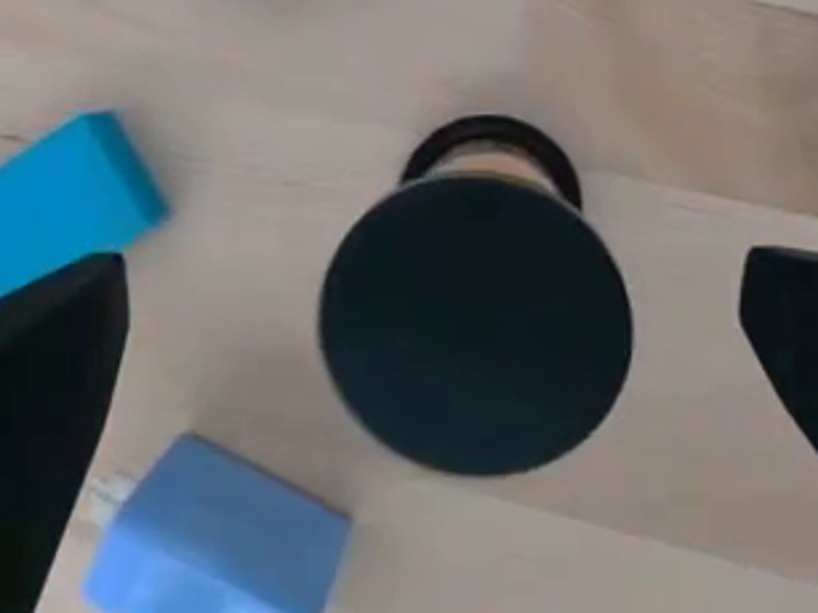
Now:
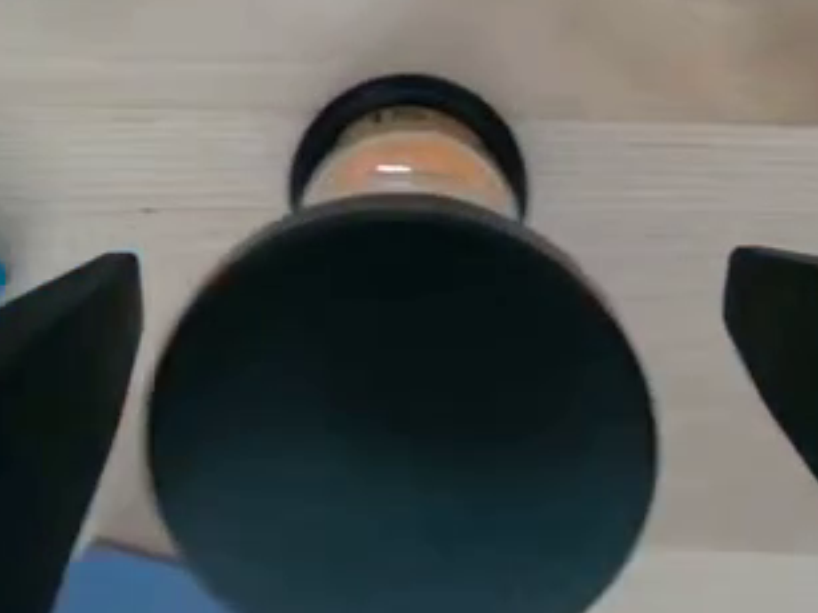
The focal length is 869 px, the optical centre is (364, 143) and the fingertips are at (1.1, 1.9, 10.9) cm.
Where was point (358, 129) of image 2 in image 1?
[461, 149]
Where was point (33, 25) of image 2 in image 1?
[234, 28]
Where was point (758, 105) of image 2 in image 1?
[775, 193]
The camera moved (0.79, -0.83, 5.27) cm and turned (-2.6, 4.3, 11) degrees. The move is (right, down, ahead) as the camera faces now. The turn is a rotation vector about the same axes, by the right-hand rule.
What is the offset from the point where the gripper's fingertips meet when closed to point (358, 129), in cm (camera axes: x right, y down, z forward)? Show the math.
Same point in image 1: (461, 149)
Lens distortion: small
Without the rotation = (461, 149) rotated by (2.6, -4.3, -11) degrees = (391, 98)
Parallax in x = 391 - 358 = 33 px
Pixels from centre = 391 - 364 = 27 px
Depth = (focal length * move right - pixels from centre * move ahead) / parallax = (869 * 0.79 - 27 * 5.27) / 33 = (686.51 - 142.29) / 33 = 544.22 / 33 = 16.5 cm
Right of the camera = (x - centre x) * depth / focal length = (358 - 364) * 16.5 / 869 = -0.1 cm
Down from the camera = (y - centre y) * depth / focal length = (129 - 143) * 16.5 / 869 = -0.3 cm
Offset = (right, down, depth) - fingertips = (-0.1, -0.3, 16.5) - (1.1, 1.9, 10.9) = (-1.2, -2.2, 5.6) cm
Between the fingers? no
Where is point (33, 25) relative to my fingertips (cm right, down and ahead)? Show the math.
Same point in image 1: (234, 28)
Lens distortion: small
Without the rotation = (234, 28) rotated by (2.6, -4.3, -11) degrees = (142, 20)
Parallax in x = 142 - 33 = 109 px
Pixels from centre = 142 - 364 = -222 px
Depth = (focal length * move right - pixels from centre * move ahead) / parallax = (869 * 0.79 - (-222) * 5.27) / 109 = (686.51 - (-1169.94)) / 109 = 1856.45 / 109 = 17.0 cm
Right of the camera = (x - centre x) * depth / focal length = (33 - 364) * 17.0 / 869 = -6.5 cm
Down from the camera = (y - centre y) * depth / focal length = (25 - 143) * 17.0 / 869 = -2.3 cm
Offset = (right, down, depth) - fingertips = (-6.5, -2.3, 17.0) - (1.1, 1.9, 10.9) = (-7.6, -4.2, 6.1) cm
Between the fingers? no
